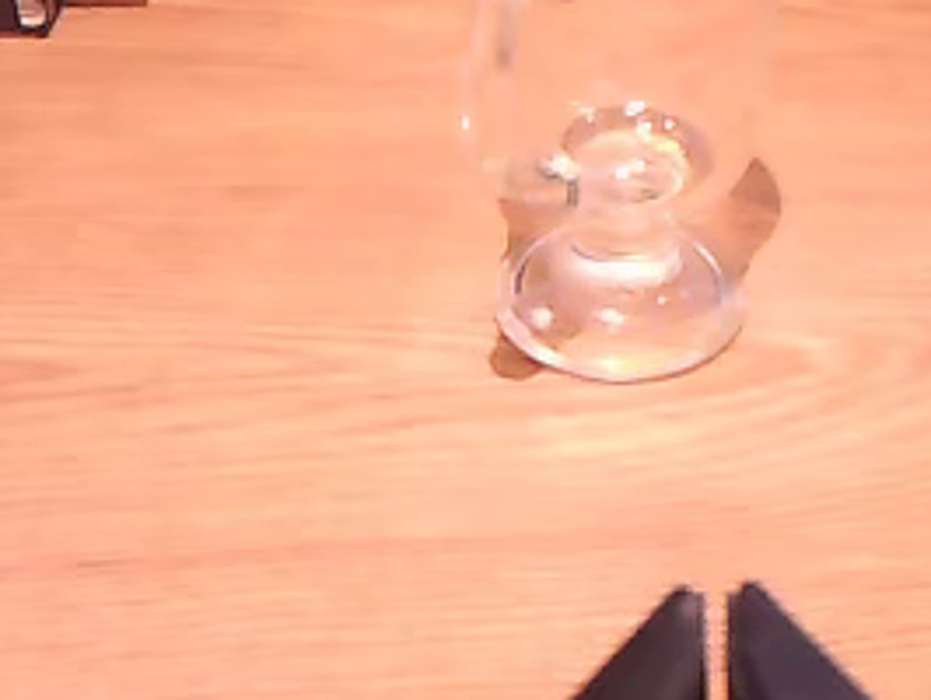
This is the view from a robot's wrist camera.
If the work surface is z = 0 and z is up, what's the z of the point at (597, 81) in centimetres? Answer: Approximately 7.1 centimeters.
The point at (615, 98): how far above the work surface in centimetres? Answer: Approximately 6.7 centimeters.
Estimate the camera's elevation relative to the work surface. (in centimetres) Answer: Approximately 21.5 centimeters.
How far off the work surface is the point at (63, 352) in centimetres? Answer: Approximately 0.0 centimeters.
